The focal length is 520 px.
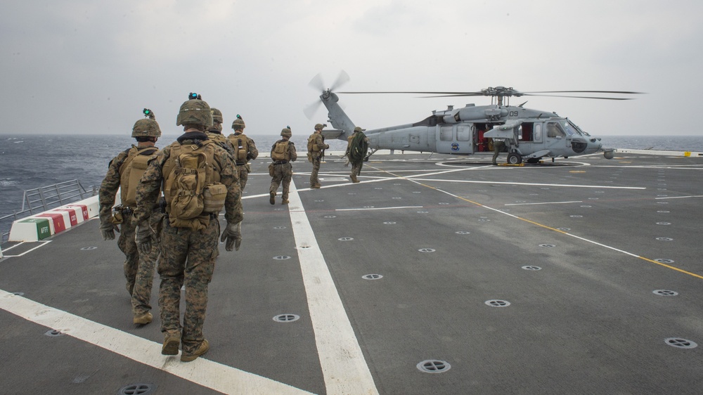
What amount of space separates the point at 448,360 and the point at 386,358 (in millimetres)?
499

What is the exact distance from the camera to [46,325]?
504 cm

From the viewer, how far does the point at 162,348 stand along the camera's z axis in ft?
14.4

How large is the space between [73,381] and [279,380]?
1543 mm

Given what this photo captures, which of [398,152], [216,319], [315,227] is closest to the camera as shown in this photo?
[216,319]

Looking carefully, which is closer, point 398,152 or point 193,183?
point 193,183

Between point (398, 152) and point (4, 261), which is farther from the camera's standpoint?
point (398, 152)

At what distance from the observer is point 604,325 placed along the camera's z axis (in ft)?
15.9

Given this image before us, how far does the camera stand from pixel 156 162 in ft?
14.4

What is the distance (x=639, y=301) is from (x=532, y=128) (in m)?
20.1

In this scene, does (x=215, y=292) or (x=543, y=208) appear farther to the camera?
(x=543, y=208)

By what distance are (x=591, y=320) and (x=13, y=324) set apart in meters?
5.60

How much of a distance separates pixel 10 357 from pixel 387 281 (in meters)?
3.87

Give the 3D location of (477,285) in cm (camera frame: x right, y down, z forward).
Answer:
(149, 104, 616)

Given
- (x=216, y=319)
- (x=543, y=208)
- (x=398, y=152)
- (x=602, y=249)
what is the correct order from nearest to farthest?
(x=216, y=319) < (x=602, y=249) < (x=543, y=208) < (x=398, y=152)

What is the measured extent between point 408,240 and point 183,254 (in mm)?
5047

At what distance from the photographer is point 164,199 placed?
14.3 ft

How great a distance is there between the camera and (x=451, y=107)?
87.4 feet

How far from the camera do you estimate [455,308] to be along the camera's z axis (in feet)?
17.7

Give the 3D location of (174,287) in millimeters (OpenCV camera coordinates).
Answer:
(-1495, 758, 4410)

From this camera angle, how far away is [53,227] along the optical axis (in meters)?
9.68

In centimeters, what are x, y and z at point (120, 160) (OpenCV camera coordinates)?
(-242, -39, 547)

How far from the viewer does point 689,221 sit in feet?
33.3
